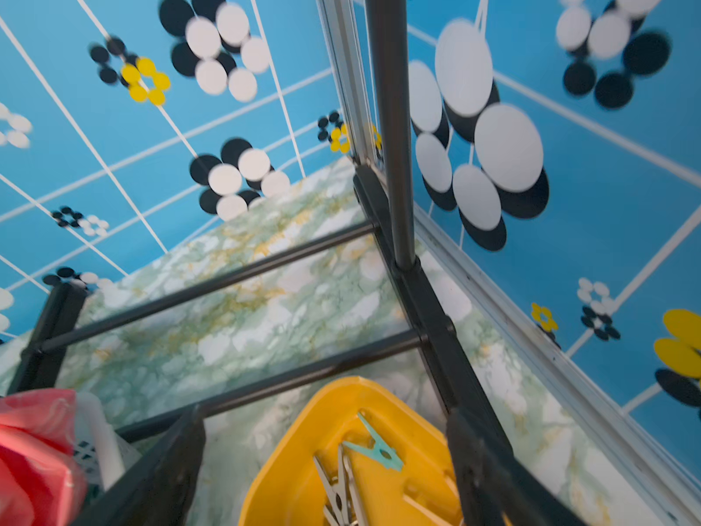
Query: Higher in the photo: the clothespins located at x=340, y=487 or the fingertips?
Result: the fingertips
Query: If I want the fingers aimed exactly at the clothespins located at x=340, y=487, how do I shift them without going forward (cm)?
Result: right by 1.4 centimeters and down by 20.0 centimeters
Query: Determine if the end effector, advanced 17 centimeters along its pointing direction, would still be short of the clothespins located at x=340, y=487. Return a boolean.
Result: false
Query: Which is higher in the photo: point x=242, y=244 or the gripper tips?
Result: point x=242, y=244
